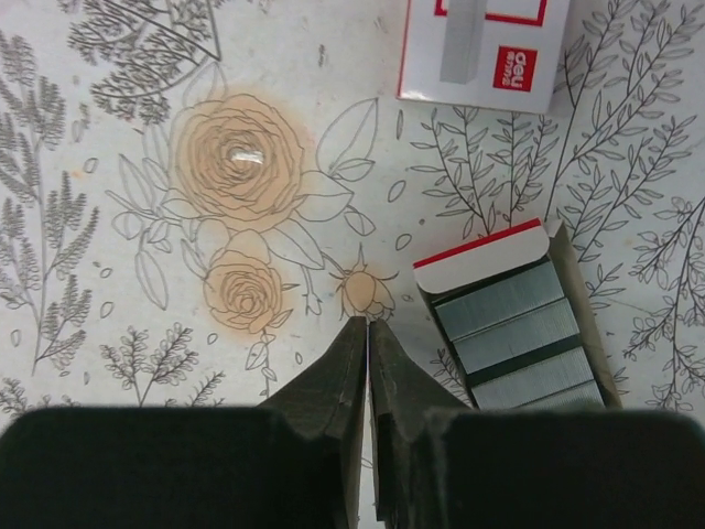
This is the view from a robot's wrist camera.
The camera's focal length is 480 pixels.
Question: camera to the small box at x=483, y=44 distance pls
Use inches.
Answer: Approximately 4.6 inches

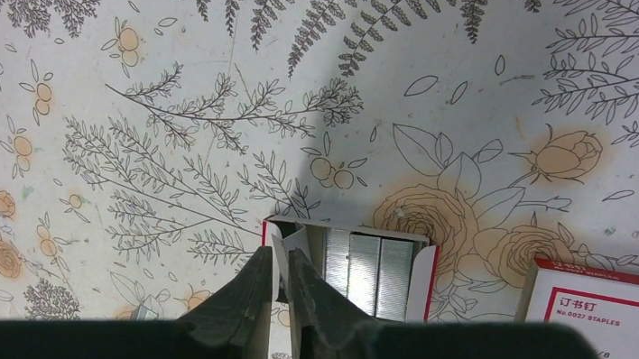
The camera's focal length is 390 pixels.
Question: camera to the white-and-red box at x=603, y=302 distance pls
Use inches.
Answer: Approximately 5.3 inches

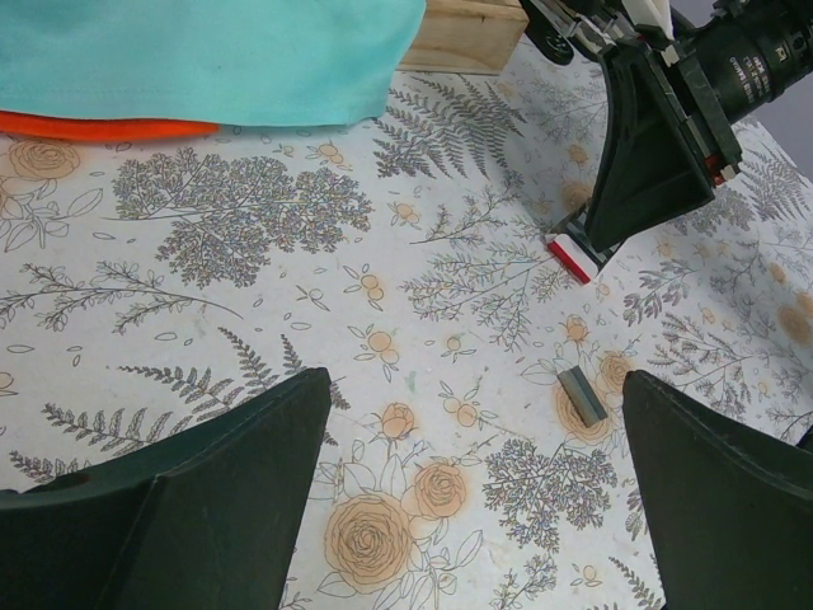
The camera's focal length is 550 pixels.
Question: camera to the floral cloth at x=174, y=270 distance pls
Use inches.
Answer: Approximately 10.3 inches

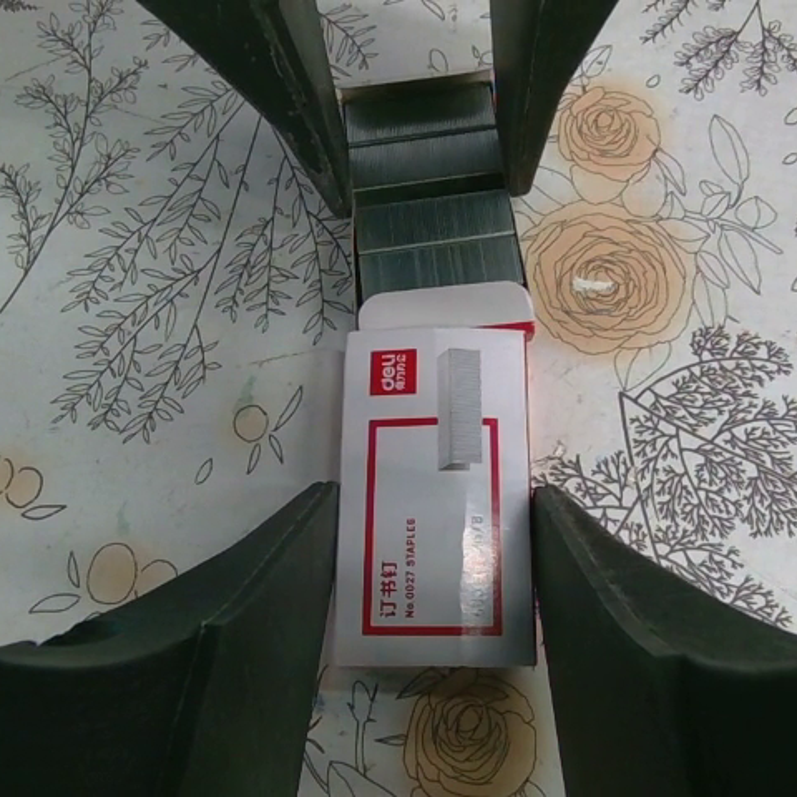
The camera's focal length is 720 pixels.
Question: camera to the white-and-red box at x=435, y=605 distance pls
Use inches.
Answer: Approximately 5.3 inches

